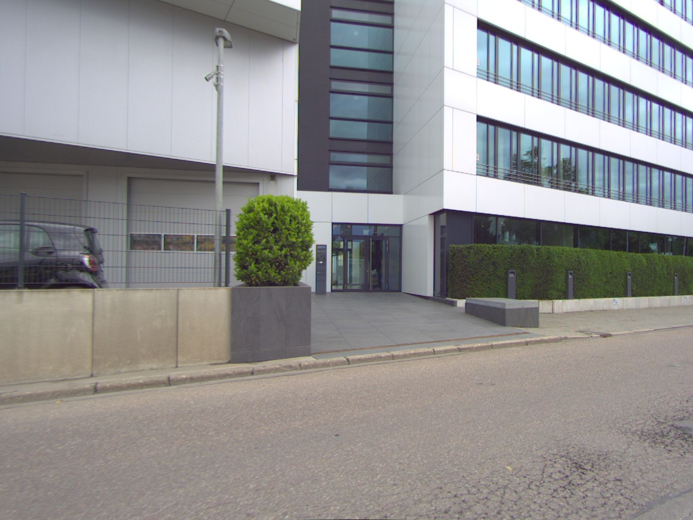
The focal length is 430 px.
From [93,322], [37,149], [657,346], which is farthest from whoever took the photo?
[37,149]

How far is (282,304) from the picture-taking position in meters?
6.64

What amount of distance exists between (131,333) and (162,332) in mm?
373

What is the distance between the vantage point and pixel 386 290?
1904cm

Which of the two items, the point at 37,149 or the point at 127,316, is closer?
the point at 127,316

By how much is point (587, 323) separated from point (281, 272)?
876cm

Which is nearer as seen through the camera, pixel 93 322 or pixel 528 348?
pixel 93 322

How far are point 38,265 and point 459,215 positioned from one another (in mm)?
13104

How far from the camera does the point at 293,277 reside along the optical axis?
24.0 ft

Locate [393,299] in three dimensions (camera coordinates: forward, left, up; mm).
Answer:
(15271, -1689, -1368)

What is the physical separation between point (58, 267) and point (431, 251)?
509 inches

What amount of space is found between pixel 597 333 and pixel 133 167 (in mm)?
13776

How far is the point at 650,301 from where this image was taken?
59.6ft

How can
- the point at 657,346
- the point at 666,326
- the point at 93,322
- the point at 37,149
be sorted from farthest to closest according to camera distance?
the point at 37,149
the point at 666,326
the point at 657,346
the point at 93,322

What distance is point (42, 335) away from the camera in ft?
17.1

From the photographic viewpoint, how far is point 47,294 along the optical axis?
526 cm

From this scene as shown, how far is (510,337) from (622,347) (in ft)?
6.82

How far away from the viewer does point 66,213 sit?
13328mm

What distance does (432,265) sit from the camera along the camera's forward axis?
16616 millimetres

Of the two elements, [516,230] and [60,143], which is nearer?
[60,143]

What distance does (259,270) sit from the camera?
6.65 m

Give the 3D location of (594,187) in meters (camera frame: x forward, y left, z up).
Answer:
(20.23, -11.97, 3.33)

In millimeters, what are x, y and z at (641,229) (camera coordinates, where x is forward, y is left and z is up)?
(22015, -15502, 1546)
